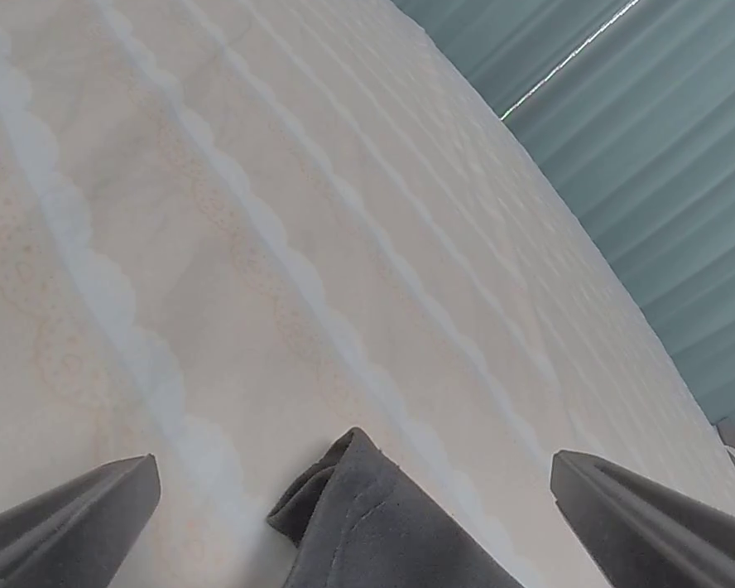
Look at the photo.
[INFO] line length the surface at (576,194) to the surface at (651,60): 462 mm
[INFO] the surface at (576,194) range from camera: 1236 mm
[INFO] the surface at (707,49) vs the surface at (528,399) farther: The surface at (707,49)
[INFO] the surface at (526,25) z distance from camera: 1116 mm
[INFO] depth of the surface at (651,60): 1002 mm
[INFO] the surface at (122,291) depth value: 117 mm
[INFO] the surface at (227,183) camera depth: 173 mm
